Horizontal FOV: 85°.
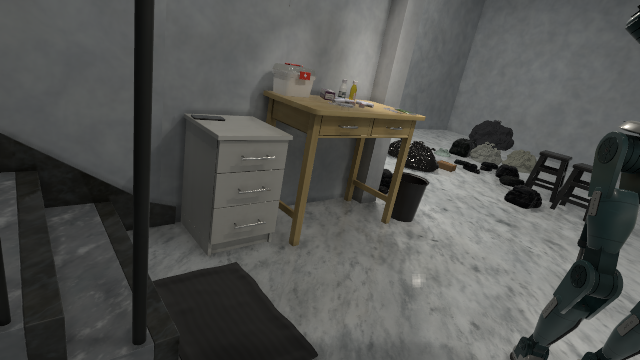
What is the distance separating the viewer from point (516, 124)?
660.4cm

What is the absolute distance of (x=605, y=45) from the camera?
5529 mm

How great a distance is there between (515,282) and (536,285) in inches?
4.95

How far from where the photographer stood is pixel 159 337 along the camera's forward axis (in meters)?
0.98

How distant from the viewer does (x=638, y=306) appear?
116.1cm

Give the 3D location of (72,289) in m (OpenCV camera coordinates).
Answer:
(-0.765, 0.338, 1.089)

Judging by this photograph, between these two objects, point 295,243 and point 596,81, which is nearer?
point 295,243

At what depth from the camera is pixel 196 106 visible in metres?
1.76

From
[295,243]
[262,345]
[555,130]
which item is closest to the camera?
[262,345]

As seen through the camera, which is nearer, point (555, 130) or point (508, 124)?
point (555, 130)

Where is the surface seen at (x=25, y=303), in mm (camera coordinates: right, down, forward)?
(-662, 278, 792)

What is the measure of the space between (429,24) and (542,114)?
101.15 inches

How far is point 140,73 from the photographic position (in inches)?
28.10

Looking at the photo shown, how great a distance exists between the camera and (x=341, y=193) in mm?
2697

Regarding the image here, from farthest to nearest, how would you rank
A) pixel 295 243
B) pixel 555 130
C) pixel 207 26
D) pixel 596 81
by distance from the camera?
pixel 555 130, pixel 596 81, pixel 295 243, pixel 207 26

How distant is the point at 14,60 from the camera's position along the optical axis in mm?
1281

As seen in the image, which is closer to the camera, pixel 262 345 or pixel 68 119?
pixel 262 345

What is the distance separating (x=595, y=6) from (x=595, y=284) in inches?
256.95

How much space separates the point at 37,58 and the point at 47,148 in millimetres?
352

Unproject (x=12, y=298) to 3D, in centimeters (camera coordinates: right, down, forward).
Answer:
(-69.7, 26.9, 79.9)

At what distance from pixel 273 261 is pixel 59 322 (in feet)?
3.35

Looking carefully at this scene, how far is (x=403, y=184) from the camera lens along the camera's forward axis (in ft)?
7.83

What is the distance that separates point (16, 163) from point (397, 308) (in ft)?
5.48
